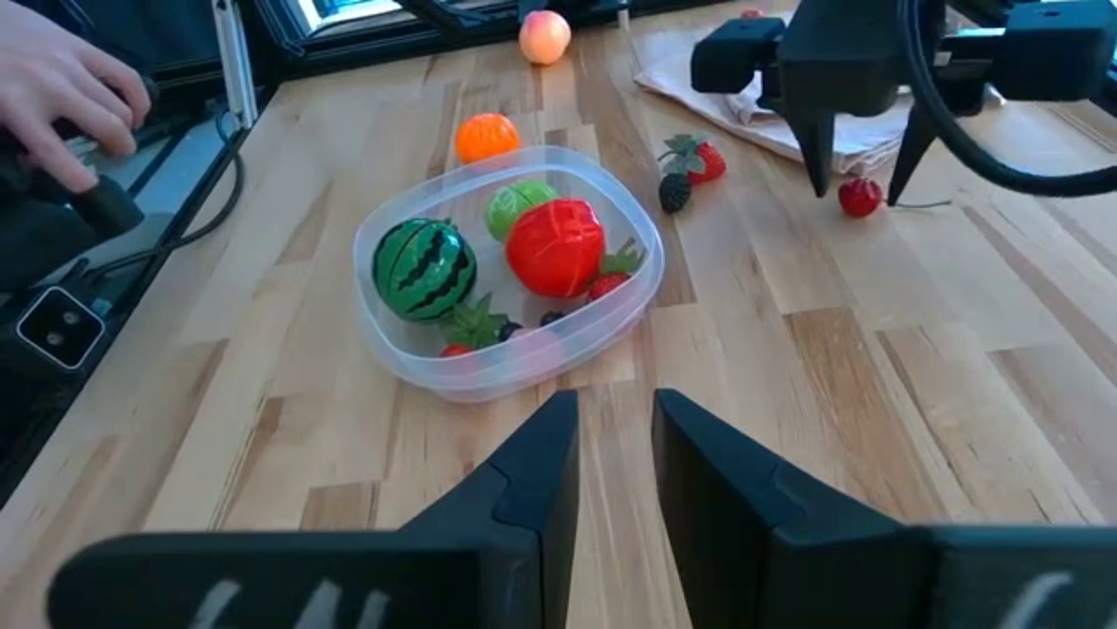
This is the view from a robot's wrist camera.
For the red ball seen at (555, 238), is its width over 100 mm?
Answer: No.
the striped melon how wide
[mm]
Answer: Around 55 mm across.
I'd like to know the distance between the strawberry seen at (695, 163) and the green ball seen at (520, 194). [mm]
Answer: The distance is about 127 mm.
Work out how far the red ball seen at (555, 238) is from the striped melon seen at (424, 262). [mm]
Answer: Around 71 mm.
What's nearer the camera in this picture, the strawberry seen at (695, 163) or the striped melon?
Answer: Closer: the striped melon
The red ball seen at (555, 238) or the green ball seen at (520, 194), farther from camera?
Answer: I think the green ball.
